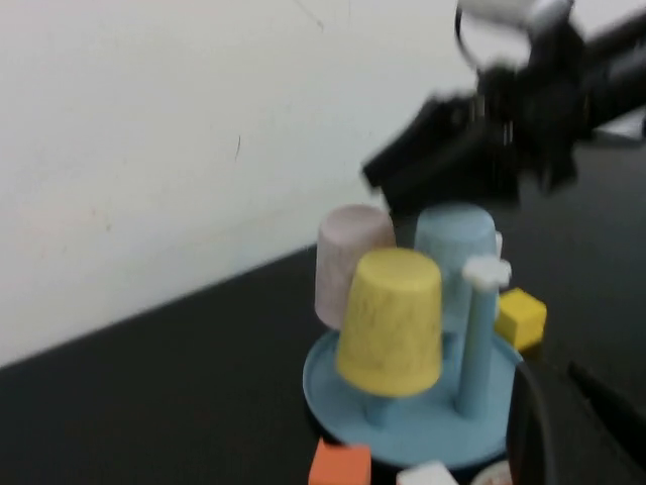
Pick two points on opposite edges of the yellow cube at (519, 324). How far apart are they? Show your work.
Real span ≈ 5.3 cm
Edge pixels: (515, 348), (525, 293)
Span in the image = √((525 − 515)² + (348 − 293)²) = 56 px
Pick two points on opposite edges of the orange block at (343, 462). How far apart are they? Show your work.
Real span ≈ 3.8 cm
Edge pixels: (313, 462), (370, 462)
Span in the image = 370 − 313 = 57 px
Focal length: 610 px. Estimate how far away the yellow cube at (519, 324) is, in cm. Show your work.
Distance from the camera = focal length × real span ÷ span in the image = 610 × 5.3 ÷ 56 = 57.7 cm
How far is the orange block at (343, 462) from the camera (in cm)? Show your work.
Distance from the camera = focal length × real span ÷ span in the image = 610 × 3.8 ÷ 57 = 40.7 cm
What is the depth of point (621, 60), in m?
0.355
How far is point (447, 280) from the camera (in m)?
0.460
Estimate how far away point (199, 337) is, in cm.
58.2
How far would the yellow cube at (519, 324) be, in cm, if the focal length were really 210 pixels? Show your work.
Distance from the camera = focal length × real span ÷ span in the image = 210 × 5.3 ÷ 56 = 19.9 cm
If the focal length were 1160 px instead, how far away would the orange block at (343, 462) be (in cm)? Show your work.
Distance from the camera = focal length × real span ÷ span in the image = 1160 × 3.8 ÷ 57 = 77.3 cm
